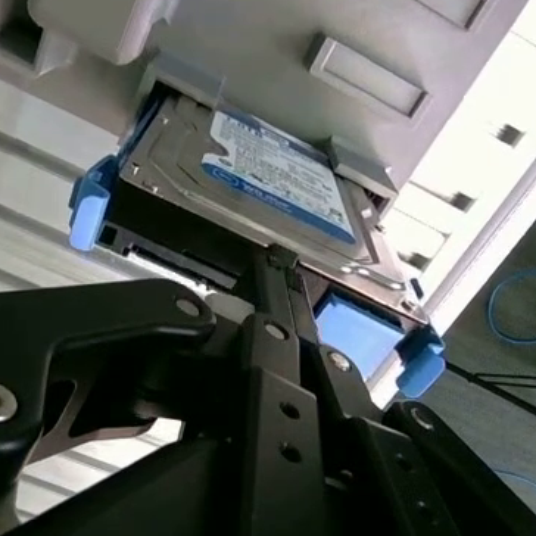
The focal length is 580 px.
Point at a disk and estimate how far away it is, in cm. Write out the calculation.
Pixel: (251, 177)
Opposite edges: (148, 129), (387, 246)
Size in the image = sqrt((387 - 148)^2 + (246 - 129)^2) = 266 px
Real size: about 9.5 cm
Depth = focal length * real size / size in the image = 580 * 9.5 / 266 = 20.7 cm
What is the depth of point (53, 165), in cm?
31.2
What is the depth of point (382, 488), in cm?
8.6
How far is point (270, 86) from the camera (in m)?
0.28
